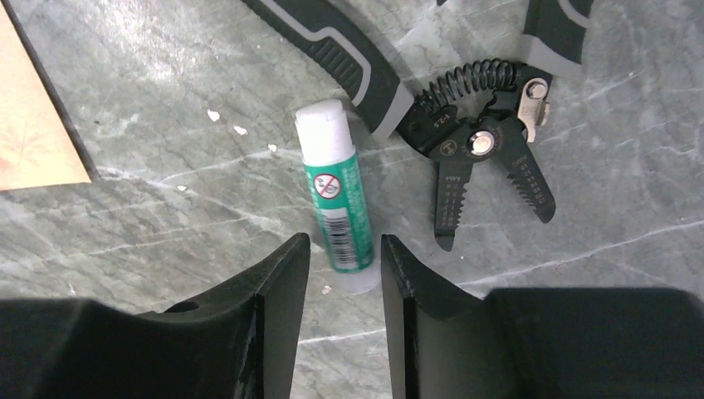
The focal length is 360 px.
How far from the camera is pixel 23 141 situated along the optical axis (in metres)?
0.135

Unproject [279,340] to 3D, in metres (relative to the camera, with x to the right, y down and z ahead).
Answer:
(-0.021, 0.039, 0.097)

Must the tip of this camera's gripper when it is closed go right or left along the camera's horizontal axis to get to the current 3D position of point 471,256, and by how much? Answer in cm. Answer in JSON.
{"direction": "right", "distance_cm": 5.8}

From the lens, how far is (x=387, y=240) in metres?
0.133

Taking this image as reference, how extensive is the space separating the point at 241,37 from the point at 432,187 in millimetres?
90

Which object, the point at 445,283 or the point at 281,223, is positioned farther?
the point at 281,223

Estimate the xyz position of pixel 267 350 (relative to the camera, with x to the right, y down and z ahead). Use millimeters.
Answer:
(-21, 36, 85)

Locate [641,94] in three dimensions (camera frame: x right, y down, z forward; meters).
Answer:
(0.103, -0.038, 0.130)

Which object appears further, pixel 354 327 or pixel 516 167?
pixel 354 327

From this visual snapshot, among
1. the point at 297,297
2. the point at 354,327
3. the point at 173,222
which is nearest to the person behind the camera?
the point at 297,297

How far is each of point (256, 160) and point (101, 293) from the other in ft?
0.362

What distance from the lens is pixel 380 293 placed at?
17.6 centimetres

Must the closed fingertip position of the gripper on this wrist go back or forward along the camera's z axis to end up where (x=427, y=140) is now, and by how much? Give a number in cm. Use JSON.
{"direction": "back", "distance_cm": 1.9}

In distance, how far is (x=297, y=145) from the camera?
5.47 inches

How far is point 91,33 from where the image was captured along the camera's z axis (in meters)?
0.119

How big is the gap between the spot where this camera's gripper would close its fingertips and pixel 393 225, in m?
0.023

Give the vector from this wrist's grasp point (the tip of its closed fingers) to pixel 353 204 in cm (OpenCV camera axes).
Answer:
(0.4, -1.6, -1.7)

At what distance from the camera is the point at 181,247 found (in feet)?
0.530

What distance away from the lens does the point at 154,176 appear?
0.474ft

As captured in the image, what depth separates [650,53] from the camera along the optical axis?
0.123 m

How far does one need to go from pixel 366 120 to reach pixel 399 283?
58mm

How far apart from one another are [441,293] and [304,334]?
0.127m

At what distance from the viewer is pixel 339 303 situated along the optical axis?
0.179m

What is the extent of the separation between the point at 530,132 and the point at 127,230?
17.0cm

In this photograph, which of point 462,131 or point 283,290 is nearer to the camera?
point 283,290

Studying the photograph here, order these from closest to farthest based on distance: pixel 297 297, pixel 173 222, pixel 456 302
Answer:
1. pixel 456 302
2. pixel 297 297
3. pixel 173 222

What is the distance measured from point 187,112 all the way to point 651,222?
19.9 centimetres
